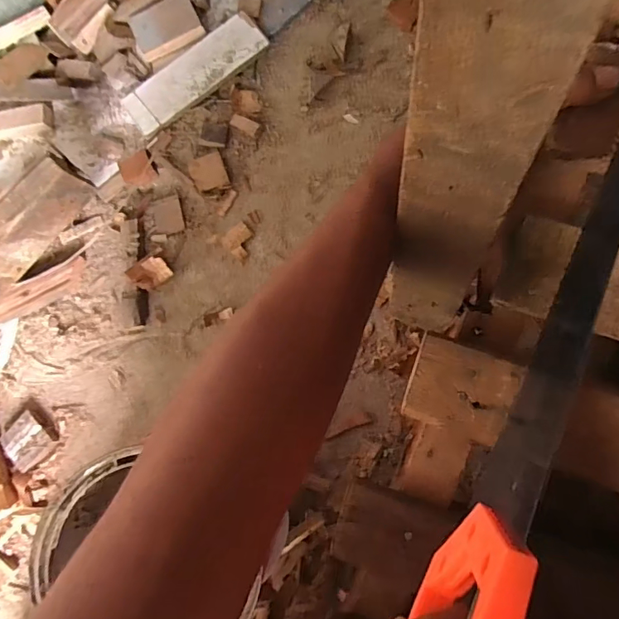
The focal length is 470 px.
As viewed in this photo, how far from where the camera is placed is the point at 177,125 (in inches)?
21.62

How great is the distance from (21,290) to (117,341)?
0.419ft

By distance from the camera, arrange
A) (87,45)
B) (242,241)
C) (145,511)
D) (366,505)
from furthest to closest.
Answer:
(87,45)
(242,241)
(366,505)
(145,511)

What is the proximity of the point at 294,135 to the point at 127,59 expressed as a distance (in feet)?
0.76

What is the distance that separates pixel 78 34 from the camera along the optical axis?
577mm

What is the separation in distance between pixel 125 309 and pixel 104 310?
0.03m

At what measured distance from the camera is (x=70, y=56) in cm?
58.9

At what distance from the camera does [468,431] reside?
11.83 inches

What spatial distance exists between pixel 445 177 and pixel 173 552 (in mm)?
174

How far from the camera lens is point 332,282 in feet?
0.72

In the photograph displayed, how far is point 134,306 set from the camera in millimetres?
525

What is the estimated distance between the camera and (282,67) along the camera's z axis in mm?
553

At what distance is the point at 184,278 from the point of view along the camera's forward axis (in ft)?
1.77

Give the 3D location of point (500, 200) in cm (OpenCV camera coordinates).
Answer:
(8.1, -4.6, 19.1)

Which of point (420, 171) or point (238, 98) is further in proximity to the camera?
point (238, 98)

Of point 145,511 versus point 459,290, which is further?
point 459,290

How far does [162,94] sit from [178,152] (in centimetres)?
7.0

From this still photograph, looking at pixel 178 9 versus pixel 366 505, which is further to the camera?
pixel 178 9

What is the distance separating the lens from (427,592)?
0.29 metres

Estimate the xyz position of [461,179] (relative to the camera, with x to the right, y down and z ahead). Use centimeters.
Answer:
(6.5, -5.5, 19.2)

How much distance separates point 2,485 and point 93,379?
132 mm

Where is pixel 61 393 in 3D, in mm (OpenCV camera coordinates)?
(-272, 91, 543)

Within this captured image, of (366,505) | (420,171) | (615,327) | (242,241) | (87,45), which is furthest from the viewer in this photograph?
(87,45)
